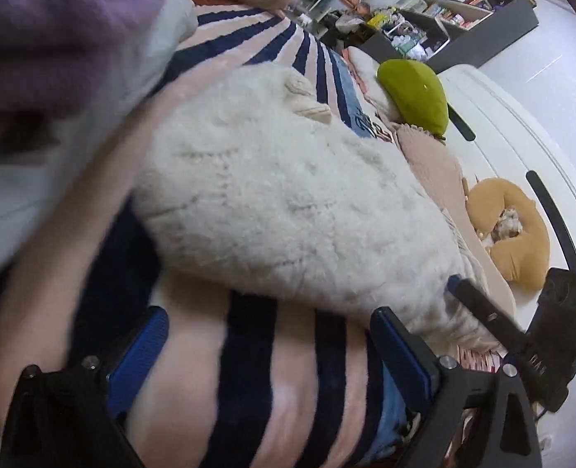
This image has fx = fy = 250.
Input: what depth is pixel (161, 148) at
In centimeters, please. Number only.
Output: 9.8
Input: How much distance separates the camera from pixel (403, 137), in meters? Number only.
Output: 0.661
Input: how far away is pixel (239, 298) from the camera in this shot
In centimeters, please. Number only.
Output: 13.7
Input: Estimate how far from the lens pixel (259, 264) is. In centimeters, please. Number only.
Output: 10.7
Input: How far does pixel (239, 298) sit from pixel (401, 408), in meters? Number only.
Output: 0.207
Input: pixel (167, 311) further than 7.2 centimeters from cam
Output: yep
